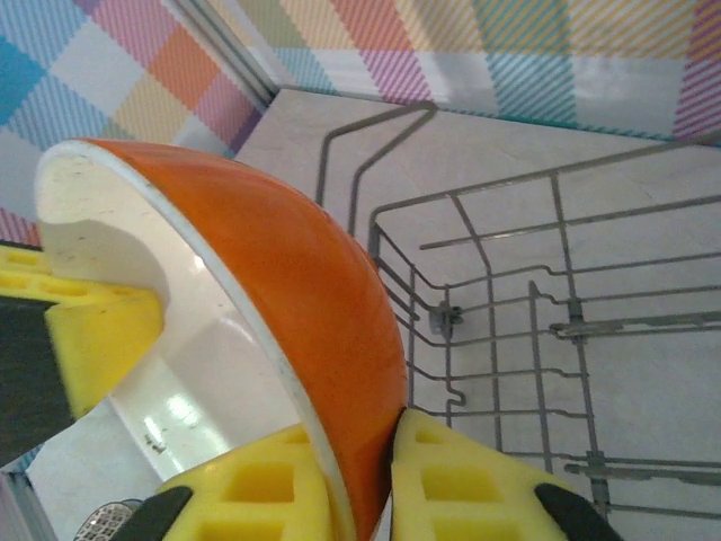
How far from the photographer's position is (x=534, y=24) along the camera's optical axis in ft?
1.274

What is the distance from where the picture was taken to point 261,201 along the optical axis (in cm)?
7.6

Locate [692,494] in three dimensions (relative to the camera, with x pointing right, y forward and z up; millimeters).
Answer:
(228, 297, -150)

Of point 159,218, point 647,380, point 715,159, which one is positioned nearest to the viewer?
point 159,218

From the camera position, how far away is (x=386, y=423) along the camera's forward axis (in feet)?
0.267

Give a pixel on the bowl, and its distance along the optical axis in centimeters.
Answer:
[304, 271], 7.2 centimeters

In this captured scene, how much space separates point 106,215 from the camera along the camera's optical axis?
120 mm

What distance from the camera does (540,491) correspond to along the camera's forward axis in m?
0.061

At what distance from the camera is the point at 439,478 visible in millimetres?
70

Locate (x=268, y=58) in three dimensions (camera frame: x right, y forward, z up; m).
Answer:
(-0.134, 0.683, 0.332)

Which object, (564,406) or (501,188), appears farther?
(501,188)

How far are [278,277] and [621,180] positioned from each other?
436mm

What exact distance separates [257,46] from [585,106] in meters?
0.477

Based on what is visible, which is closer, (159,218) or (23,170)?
(159,218)

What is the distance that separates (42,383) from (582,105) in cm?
48.9

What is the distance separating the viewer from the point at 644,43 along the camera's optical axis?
35.1 centimetres

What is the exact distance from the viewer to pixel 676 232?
36.8 centimetres

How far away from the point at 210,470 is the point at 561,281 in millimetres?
389
